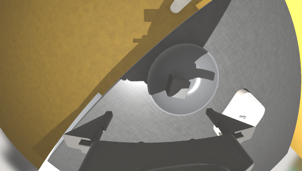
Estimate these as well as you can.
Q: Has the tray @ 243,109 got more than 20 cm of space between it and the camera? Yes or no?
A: yes
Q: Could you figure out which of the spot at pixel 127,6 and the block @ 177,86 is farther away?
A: the spot at pixel 127,6
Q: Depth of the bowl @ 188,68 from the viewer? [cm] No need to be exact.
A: about 23 cm
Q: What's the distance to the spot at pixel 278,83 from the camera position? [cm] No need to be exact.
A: about 25 cm
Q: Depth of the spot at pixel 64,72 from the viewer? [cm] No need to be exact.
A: about 105 cm
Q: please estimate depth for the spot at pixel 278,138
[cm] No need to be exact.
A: about 37 cm
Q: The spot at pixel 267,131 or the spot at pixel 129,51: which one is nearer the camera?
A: the spot at pixel 267,131
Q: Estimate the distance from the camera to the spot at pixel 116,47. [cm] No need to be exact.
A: about 100 cm
